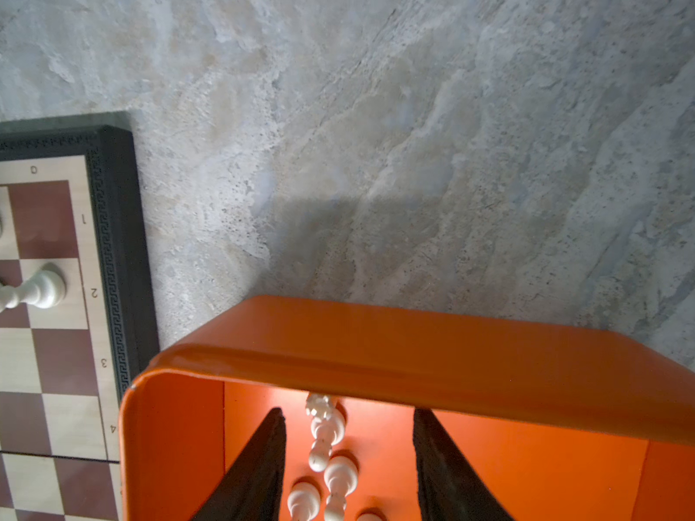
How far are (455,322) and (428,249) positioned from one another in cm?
2.9

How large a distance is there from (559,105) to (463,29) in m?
0.044

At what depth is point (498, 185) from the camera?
0.378 feet

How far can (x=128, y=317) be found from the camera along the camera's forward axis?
133mm

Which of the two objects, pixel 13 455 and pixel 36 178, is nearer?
pixel 36 178

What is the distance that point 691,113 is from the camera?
0.103 metres

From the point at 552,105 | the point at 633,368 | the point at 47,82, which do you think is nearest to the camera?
the point at 633,368

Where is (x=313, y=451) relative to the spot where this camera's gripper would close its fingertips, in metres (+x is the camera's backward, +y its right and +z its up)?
(-0.022, -0.012, -0.021)

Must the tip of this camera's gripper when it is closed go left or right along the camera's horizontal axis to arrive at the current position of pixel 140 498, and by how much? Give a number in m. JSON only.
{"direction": "left", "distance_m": 0.064}

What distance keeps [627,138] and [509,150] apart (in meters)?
0.040

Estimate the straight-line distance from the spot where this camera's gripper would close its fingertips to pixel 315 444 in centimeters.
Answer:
3.3

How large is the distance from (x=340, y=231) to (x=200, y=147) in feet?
0.234

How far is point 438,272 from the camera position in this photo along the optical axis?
12.4cm

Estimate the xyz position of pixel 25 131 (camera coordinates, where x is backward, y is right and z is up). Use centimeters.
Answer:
(-12.7, -14.0, 5.3)

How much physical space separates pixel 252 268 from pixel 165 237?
4.5 centimetres

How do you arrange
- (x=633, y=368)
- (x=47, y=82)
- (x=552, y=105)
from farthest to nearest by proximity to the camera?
(x=47, y=82) → (x=552, y=105) → (x=633, y=368)

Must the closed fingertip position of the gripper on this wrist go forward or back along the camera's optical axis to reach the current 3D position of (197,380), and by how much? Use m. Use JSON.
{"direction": "forward", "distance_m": 0.025}

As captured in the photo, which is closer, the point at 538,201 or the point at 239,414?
the point at 538,201

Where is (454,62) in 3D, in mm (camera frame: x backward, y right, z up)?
(-111, 41, 71)

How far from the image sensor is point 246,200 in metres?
0.130

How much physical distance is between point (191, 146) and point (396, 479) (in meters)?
0.170

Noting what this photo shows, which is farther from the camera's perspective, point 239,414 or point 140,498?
point 239,414

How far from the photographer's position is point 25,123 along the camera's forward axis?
139 mm

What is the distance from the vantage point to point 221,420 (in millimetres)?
143

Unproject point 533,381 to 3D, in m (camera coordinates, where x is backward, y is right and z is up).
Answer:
(-0.075, 0.047, -0.029)

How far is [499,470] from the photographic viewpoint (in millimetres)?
130

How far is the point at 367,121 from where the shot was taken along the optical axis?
118 millimetres
